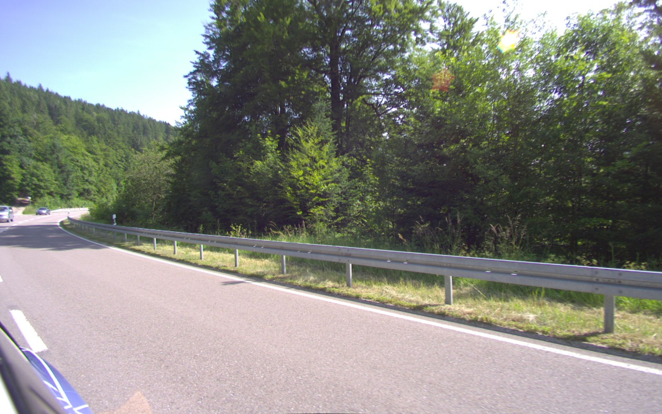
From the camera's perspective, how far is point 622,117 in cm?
861

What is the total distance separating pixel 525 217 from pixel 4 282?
1268 centimetres

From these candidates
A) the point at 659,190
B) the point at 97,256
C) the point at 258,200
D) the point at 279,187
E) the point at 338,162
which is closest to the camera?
the point at 659,190

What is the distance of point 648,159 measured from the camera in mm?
8482

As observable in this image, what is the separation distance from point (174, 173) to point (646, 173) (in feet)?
156

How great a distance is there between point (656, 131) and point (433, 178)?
5478 mm

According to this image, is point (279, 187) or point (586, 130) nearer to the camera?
point (586, 130)

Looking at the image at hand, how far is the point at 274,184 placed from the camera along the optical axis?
15819mm

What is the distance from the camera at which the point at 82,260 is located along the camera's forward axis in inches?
427

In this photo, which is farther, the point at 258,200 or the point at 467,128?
the point at 258,200

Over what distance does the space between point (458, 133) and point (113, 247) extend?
14404 mm

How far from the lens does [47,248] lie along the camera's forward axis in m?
14.3

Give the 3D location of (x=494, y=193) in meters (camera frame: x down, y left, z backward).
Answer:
(-0.32, -4.45, -9.08)

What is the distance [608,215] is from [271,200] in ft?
40.7

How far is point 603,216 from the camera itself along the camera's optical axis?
8779mm

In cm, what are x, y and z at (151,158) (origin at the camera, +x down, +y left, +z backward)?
(-738, 2791, -5491)

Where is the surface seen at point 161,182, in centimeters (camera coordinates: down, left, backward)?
(-363, 2666, -5564)

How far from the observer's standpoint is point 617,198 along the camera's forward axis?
8.92m

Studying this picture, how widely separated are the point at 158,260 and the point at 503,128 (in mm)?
12100

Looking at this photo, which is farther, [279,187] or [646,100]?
[279,187]

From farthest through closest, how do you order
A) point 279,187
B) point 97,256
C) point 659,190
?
1. point 279,187
2. point 97,256
3. point 659,190

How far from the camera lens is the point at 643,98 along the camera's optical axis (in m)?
8.18

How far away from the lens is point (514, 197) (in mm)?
10840
